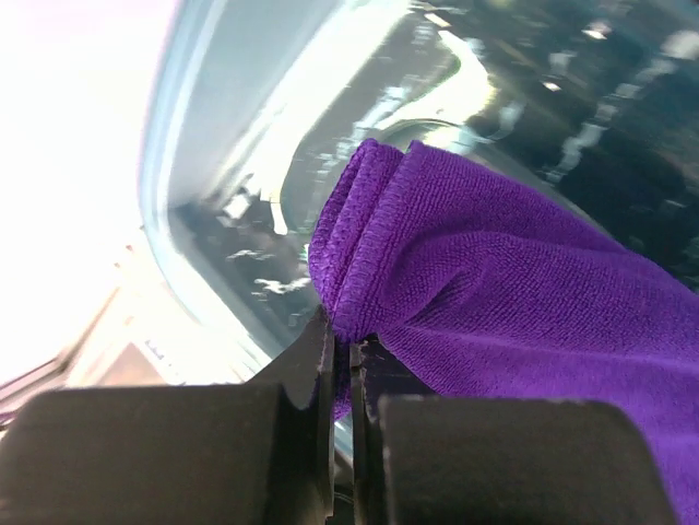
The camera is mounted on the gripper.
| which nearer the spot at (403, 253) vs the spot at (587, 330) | the spot at (403, 253) |
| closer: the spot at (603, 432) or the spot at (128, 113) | the spot at (603, 432) |
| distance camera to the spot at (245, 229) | 330 mm |
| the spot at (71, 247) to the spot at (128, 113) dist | 143 mm |
